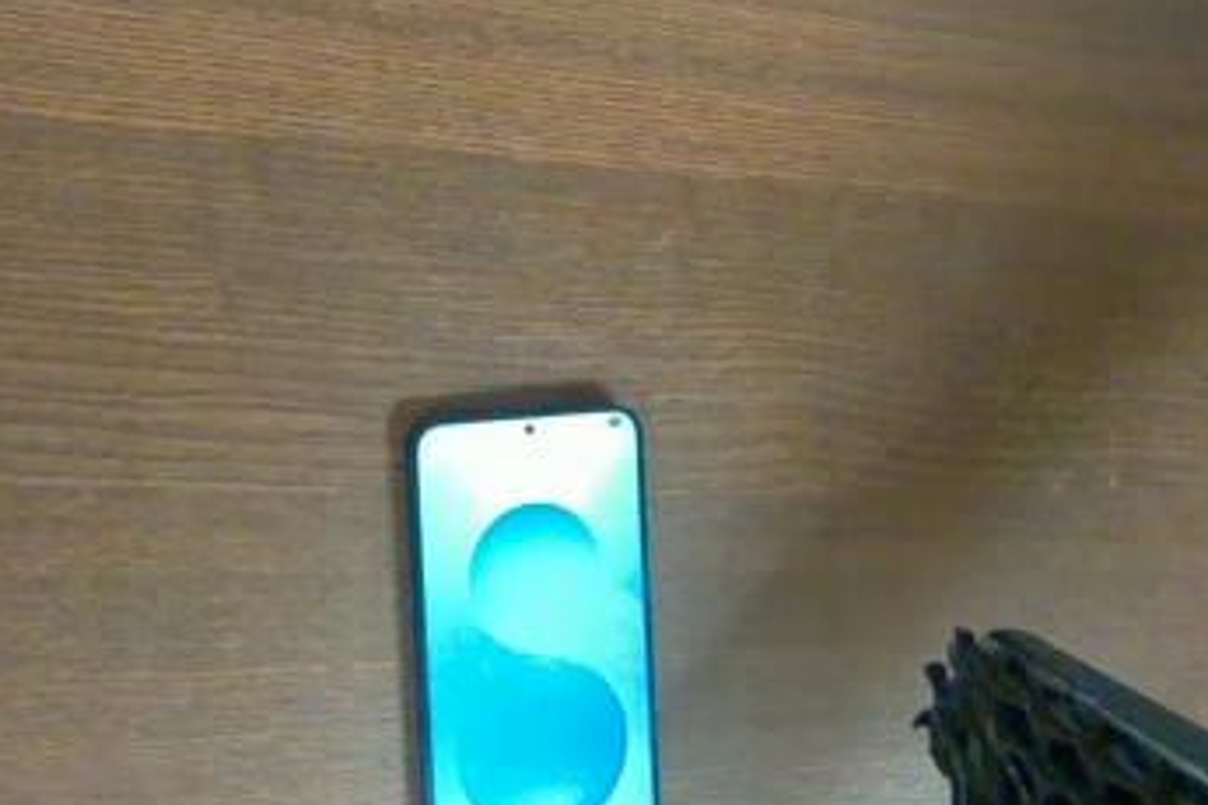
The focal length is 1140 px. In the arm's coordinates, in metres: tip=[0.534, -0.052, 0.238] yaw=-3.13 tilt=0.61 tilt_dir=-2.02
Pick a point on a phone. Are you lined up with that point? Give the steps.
Phone: pixel (526, 481)
Where the gripper would land if lowered straight down: (184, 458)
Gap right in the picture ≈ 0.102 m
Gap up in the picture ≈ -0.007 m
Picture right, in the arm's axes = (cos(yaw), sin(yaw)) = (cos(-3.13), sin(-3.13)) = (-1.000, -0.012)
Picture up, in the arm's axes = (-sin(yaw), cos(yaw)) = (0.012, -1.000)
Move = gap right × picture right + gap up × picture up = 0.102 × (-1.000, -0.012) + (-0.007) × (0.012, -1.000) = (-0.102, 0.006) m
Target = tip + move = (0.534, -0.052) + (-0.102, 0.006) = (0.432, -0.046) m
Distance to move = √((-0.102)² + 0.006²) = 0.102 m
Lined up (within 0.02 m)? 0.102 ≥ 0.02, so no
